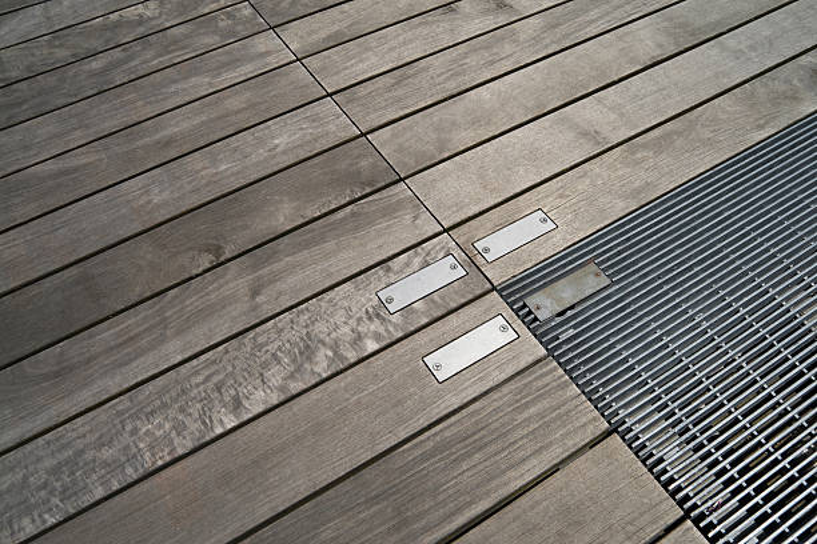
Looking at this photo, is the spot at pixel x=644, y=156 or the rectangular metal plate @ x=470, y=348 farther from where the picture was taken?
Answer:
spot at pixel x=644, y=156
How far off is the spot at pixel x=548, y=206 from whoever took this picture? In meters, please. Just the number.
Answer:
1.141
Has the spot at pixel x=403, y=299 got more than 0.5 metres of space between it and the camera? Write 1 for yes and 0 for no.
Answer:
1
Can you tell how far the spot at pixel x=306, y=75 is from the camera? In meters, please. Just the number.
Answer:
1.332
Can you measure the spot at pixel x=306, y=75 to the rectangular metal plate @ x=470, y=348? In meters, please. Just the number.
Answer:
0.568
